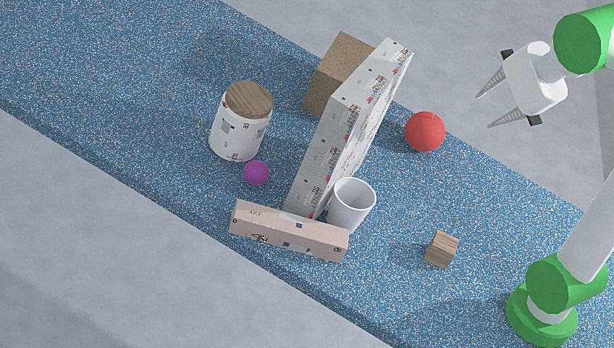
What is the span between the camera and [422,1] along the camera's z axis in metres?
4.010

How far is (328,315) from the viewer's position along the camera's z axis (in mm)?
3019

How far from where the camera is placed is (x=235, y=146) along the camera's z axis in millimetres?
2159

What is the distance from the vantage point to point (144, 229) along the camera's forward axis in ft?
9.944

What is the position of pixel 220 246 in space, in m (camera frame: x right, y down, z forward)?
(-0.208, 0.173, 3.067)

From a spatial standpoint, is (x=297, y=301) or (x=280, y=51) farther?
(x=297, y=301)

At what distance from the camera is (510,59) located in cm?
201.7

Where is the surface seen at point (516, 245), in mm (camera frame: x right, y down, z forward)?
(371, 126, 2261)

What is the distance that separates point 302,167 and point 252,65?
1.263 feet

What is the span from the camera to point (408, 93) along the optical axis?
12.063ft

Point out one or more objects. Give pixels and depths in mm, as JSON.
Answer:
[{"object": "block", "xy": [441, 249], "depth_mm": 2140}, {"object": "ball", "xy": [255, 172], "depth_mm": 2139}]

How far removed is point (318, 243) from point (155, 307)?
90.5 centimetres

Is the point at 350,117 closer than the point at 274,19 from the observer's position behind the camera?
Yes

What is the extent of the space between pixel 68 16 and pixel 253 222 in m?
0.569

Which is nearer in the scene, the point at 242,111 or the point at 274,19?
the point at 242,111

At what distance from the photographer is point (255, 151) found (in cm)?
219.5

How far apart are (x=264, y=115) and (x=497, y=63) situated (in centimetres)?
191.1

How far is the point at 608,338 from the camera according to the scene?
2.172 metres
